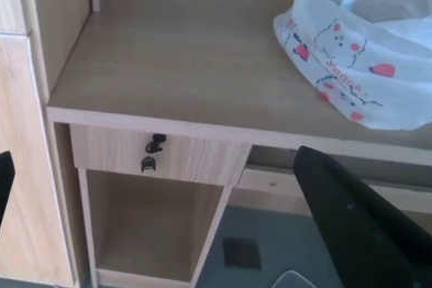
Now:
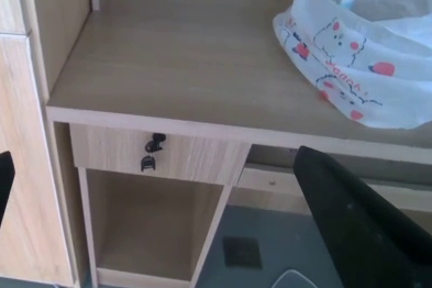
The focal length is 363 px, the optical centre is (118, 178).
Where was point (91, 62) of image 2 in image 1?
[92, 62]
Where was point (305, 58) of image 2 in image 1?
[305, 59]
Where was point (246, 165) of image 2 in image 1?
[247, 166]
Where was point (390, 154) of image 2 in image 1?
[391, 155]
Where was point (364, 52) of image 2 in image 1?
[365, 53]
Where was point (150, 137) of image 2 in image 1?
[150, 138]
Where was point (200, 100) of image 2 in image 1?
[201, 101]
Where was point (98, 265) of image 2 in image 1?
[98, 266]
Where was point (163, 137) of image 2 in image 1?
[163, 138]
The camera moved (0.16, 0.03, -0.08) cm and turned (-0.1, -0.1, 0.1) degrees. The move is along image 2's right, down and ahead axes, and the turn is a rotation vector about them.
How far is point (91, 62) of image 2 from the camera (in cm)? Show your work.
Match in image 1: (92, 62)
Lens distortion: small
With the camera's turn undone = (92, 62) rotated by (0.1, 0.1, -0.1) degrees = (92, 61)
Disparity in x = 92 - 91 = 1 px, too small to triangulate
Depth ≈ 59.6 cm
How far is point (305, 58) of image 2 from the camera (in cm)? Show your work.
Match in image 1: (305, 59)
Lens distortion: small
With the camera's turn undone = (305, 59) rotated by (0.1, 0.1, -0.1) degrees = (306, 58)
Disparity in x = 306 - 305 = 1 px, too small to triangulate
Depth ≈ 56.0 cm
